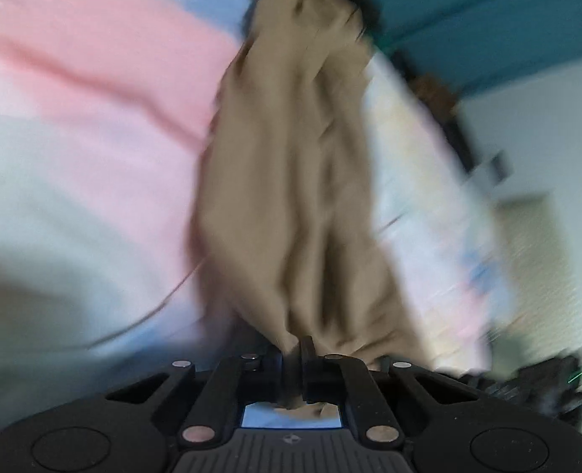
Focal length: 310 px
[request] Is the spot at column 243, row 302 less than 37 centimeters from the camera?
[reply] yes
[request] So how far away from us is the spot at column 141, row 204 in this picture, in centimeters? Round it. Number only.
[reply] 14
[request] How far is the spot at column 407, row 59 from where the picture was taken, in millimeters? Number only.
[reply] 1652
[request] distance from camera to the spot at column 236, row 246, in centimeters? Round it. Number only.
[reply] 16
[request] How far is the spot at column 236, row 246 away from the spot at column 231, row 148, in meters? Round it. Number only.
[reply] 0.07
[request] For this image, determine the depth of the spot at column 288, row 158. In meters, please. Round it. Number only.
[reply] 0.22
